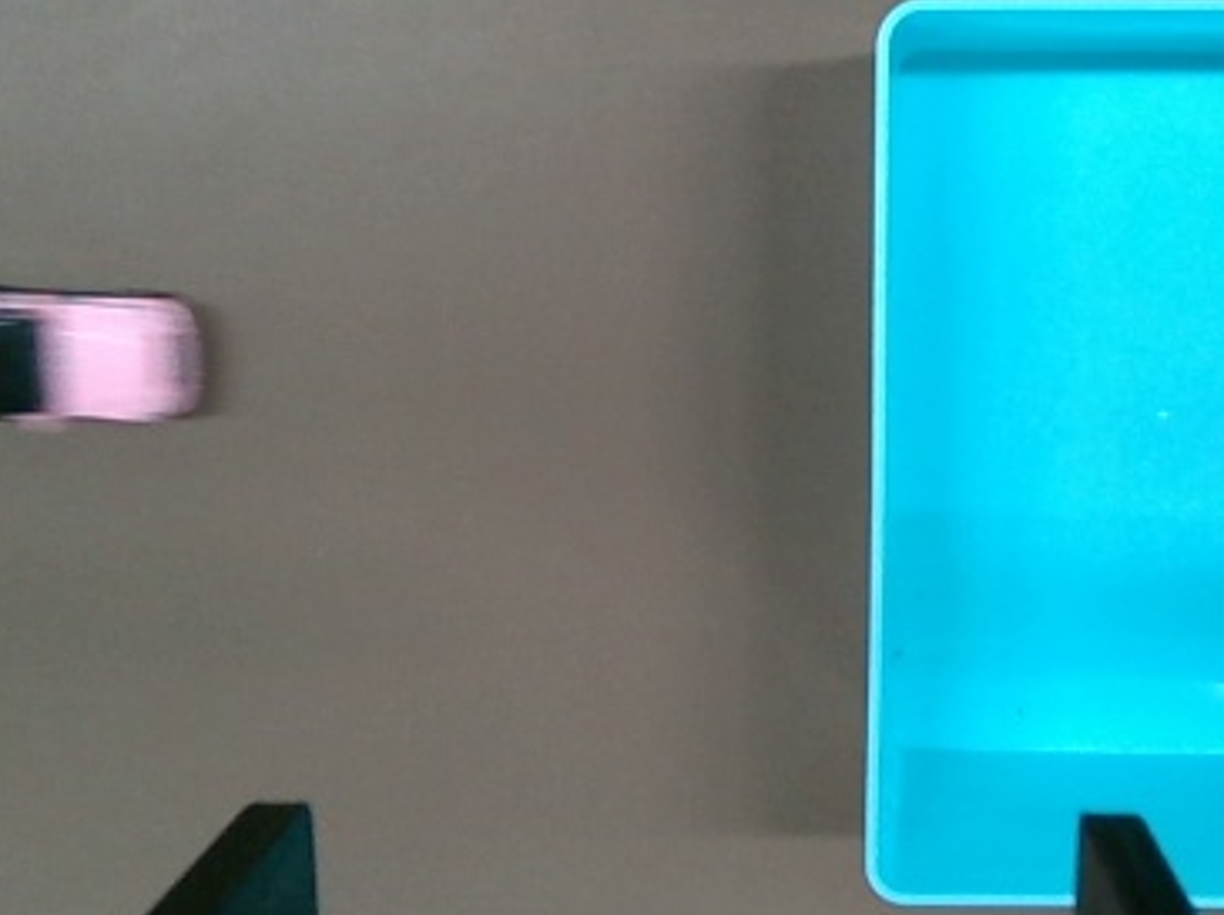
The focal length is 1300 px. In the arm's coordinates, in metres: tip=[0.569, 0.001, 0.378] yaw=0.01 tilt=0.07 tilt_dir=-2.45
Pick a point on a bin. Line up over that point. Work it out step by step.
Bin: at (910, 460)
Going straight down, the gripper lands at: (801, 383)
Gap right in the picture ≈ 0.041 m
Gap up in the picture ≈ -0.029 m
Picture right, in the arm's axes = (cos(yaw), sin(yaw)) = (cos(0.01), sin(0.01)) = (1.000, 0.010)
Picture up, in the arm's axes = (-sin(yaw), cos(yaw)) = (-0.010, 1.000)
Move = gap right · picture right + gap up · picture up = 0.041 · (1.000, 0.010) + (-0.029) · (-0.010, 1.000) = (0.041, -0.029) m
Target = tip + move = (0.569, 0.001) + (0.041, -0.029) = (0.610, -0.028) m
Length of the move = √(0.041² + (-0.029)²) = 0.050 m
Lined up before moving (within 0.02 m)? 0.050 ≥ 0.02, so no
